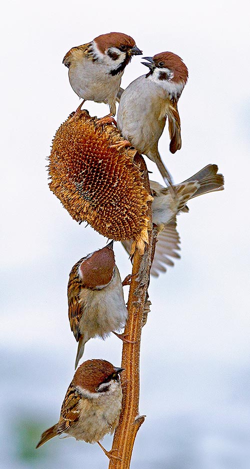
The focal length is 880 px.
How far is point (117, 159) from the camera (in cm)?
72.9
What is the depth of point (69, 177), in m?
0.744
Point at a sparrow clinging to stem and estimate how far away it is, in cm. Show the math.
Position in the image: (154, 107)
Endpoints: (163, 52), (167, 185)
Size in pixels = √((167 − 163)² + (185 − 52)²) = 133 px
Real size ≈ 11.6 cm
Depth = focal length × real size ÷ size in pixels = 880 × 11.6 ÷ 133 = 76.8 cm
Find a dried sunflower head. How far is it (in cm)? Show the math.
Position in the image: (98, 179)
Endpoints: (63, 123), (142, 243)
Size in pixels = √((142 − 63)² + (243 − 123)²) = 144 px
Real size ≈ 12.0 cm
Depth = focal length × real size ÷ size in pixels = 880 × 12.0 ÷ 144 = 73.3 cm
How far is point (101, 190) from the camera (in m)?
0.727
